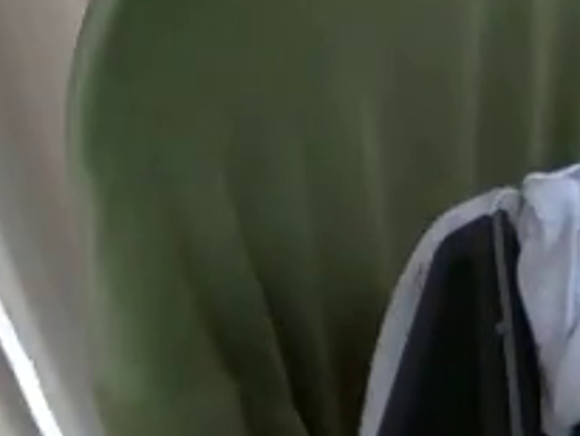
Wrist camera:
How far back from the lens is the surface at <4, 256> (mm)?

roughly 605 mm

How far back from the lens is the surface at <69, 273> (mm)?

roughly 630 mm

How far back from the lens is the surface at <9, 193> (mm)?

roughly 582 mm

